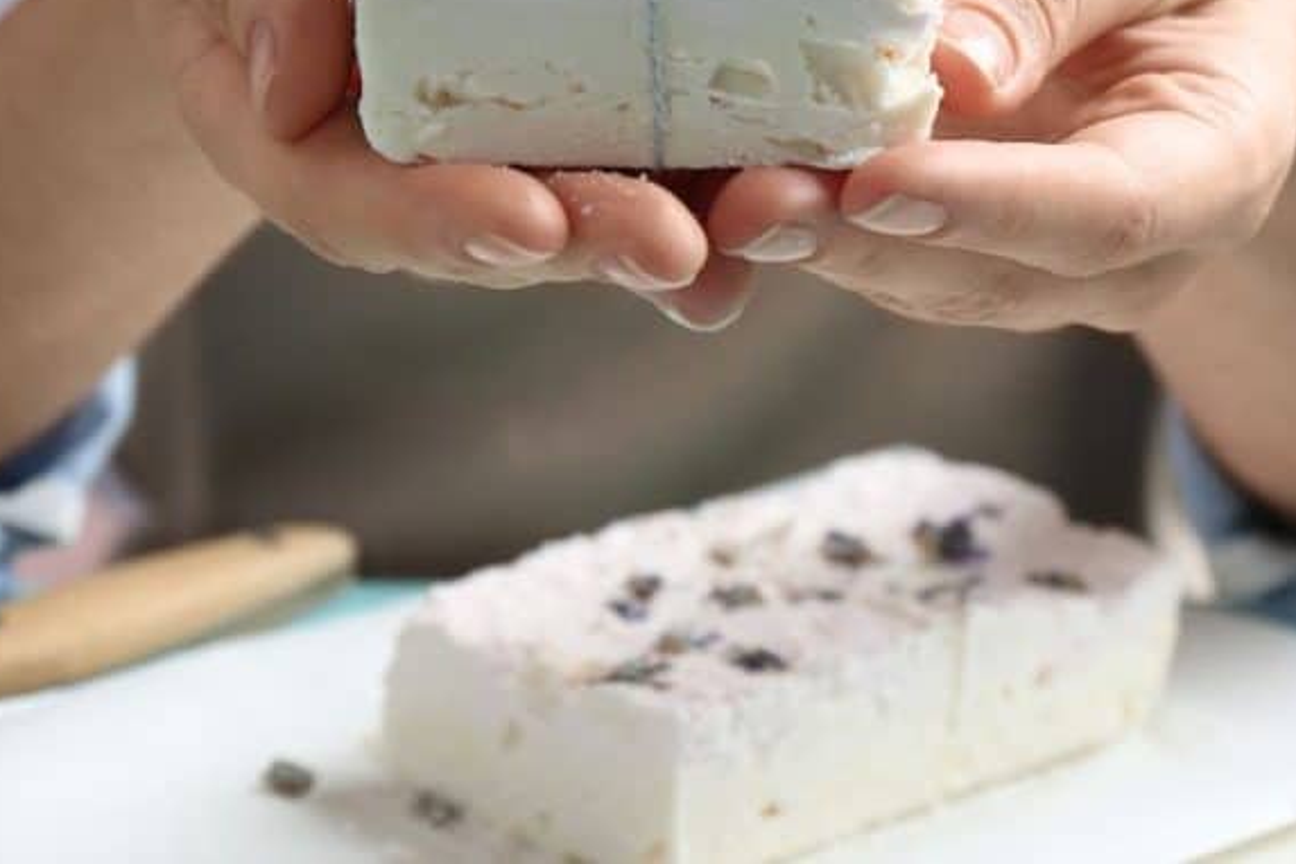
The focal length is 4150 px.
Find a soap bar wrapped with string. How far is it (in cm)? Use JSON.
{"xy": [648, 16], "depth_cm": 65.5}
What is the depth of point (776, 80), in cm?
66.1
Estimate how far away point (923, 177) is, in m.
0.63
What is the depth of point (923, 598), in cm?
81.1
